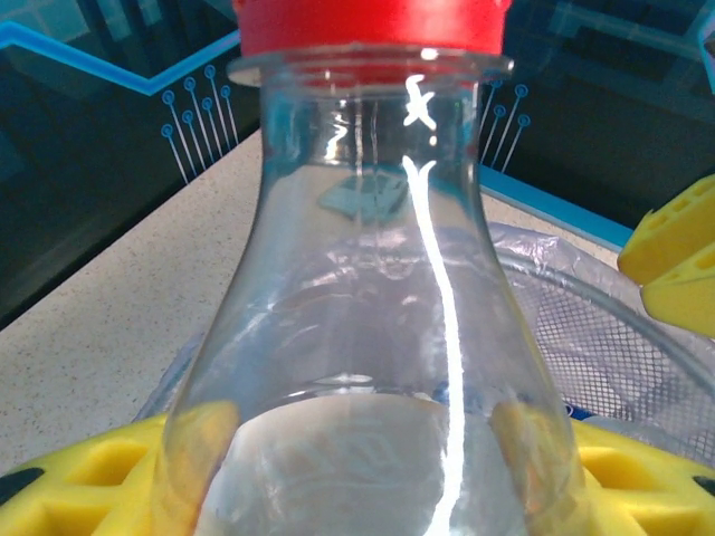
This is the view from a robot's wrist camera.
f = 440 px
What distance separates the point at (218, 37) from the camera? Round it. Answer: Roughly 56 centimetres
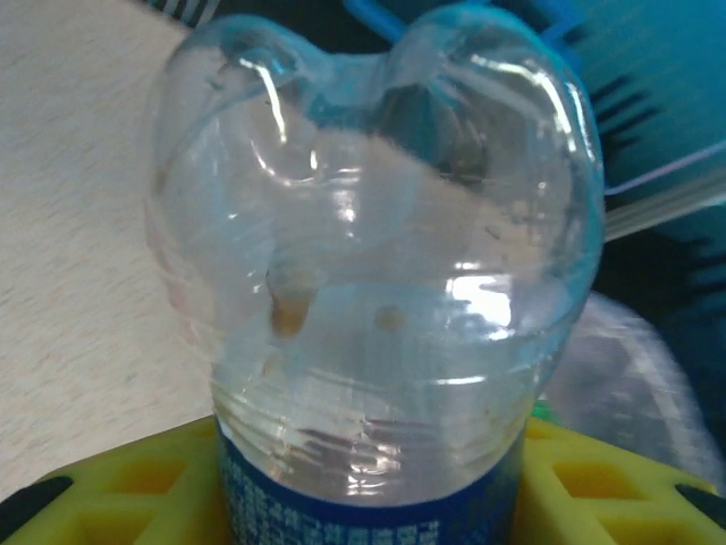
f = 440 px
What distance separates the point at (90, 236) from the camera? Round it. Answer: Roughly 39 centimetres
